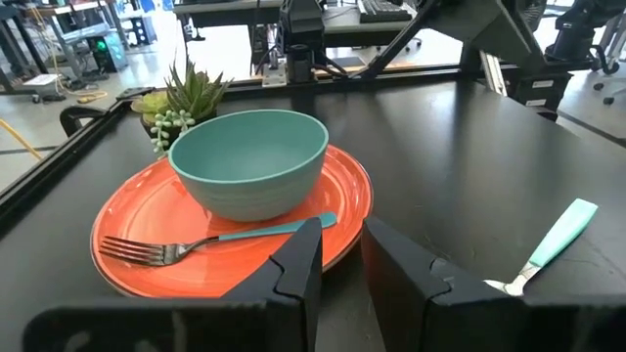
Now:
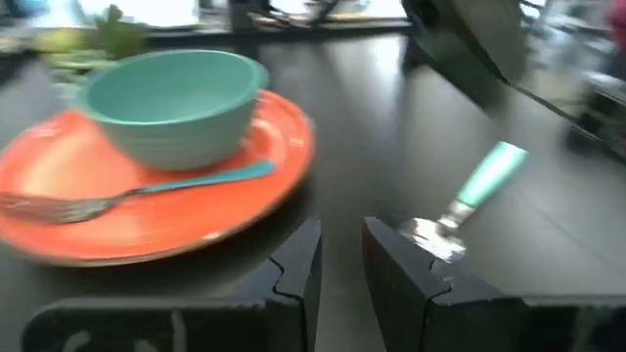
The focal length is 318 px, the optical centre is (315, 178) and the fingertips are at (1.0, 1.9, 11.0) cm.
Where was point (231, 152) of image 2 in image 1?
[296, 205]
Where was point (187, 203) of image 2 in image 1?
[257, 253]
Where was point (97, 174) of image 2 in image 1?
[177, 221]
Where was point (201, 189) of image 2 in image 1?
[269, 238]
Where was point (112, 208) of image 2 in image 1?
[191, 254]
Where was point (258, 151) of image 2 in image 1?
[320, 202]
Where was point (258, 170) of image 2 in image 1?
[321, 222]
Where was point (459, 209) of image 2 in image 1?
[527, 270]
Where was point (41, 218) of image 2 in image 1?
[131, 261]
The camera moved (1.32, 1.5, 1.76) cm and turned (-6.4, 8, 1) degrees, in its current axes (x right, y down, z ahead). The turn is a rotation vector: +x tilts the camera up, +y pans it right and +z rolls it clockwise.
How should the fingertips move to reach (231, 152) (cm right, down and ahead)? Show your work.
In image 1: (296, 205)
Lens distortion: small
With the camera's turn undone = (296, 205) rotated by (6.4, -8, -1) degrees = (251, 170)
Disparity in x = 251 - 231 = 20 px
Pixels from centre = 251 - 315 = -64 px
Depth = (focal length * move right - pixels from centre * move ahead) / disparity = (318 * 1.32 - (-64) * 1.76) / 20 = (419.76 - (-112.64)) / 20 = 532.4 / 20 = 26.6 cm
Right of the camera = (x - centre x) * depth / focal length = (231 - 315) * 26.6 / 318 = -7.0 cm
Down from the camera = (y - centre y) * depth / focal length = (152 - 178) * 26.6 / 318 = -2.2 cm
From the fingertips = (right, down, depth) - fingertips = (-7.0, -2.2, 26.6) - (1.0, 1.9, 11.0) = (-8.0, -4.1, 15.6) cm
Between the fingers? no
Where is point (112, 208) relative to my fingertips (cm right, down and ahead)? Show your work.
In image 1: (191, 254)
Lens distortion: small
With the camera's turn undone = (191, 254) rotated by (6.4, -8, -1) degrees = (141, 224)
Disparity in x = 141 - 112 = 29 px
Pixels from centre = 141 - 315 = -174 px
Depth = (focal length * move right - pixels from centre * move ahead) / disparity = (318 * 1.32 - (-174) * 1.76) / 29 = (419.76 - (-306.24)) / 29 = 726 / 29 = 25.0 cm
Right of the camera = (x - centre x) * depth / focal length = (112 - 315) * 25.0 / 318 = -16.0 cm
Down from the camera = (y - centre y) * depth / focal length = (208 - 178) * 25.0 / 318 = 2.4 cm
From the fingertips = (right, down, depth) - fingertips = (-16.0, 2.4, 25.0) - (1.0, 1.9, 11.0) = (-17.0, 0.5, 14.0) cm
Between the fingers? no
